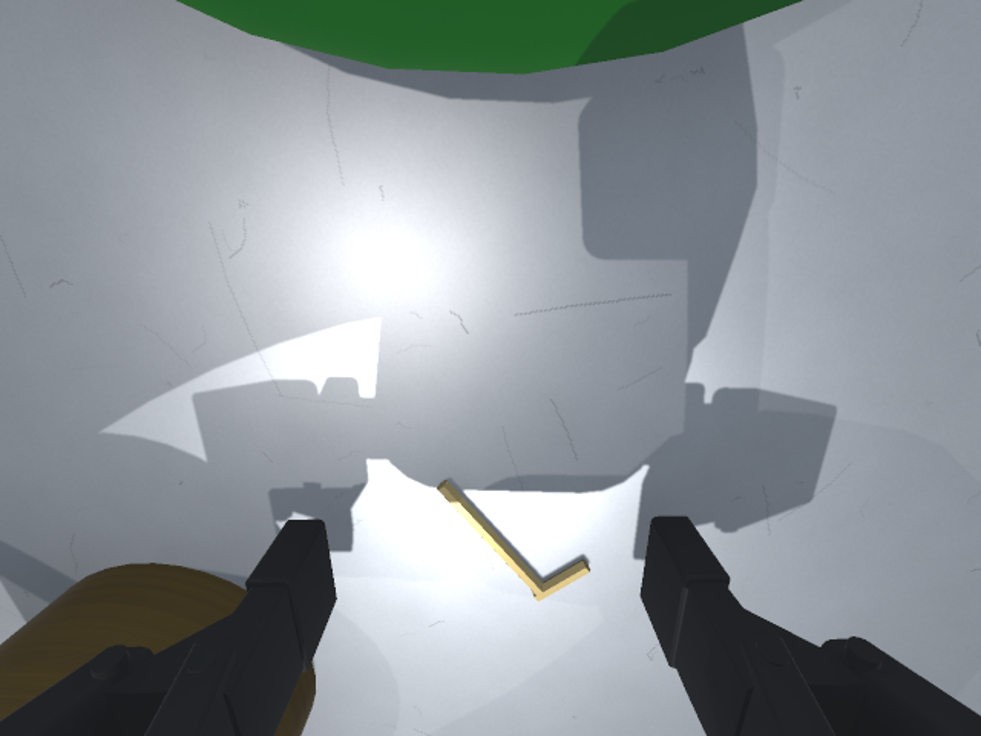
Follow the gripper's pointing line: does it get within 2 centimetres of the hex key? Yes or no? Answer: Yes
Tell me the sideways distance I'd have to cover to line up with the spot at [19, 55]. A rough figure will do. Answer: Left 9 centimetres
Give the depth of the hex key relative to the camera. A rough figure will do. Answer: About 11 centimetres
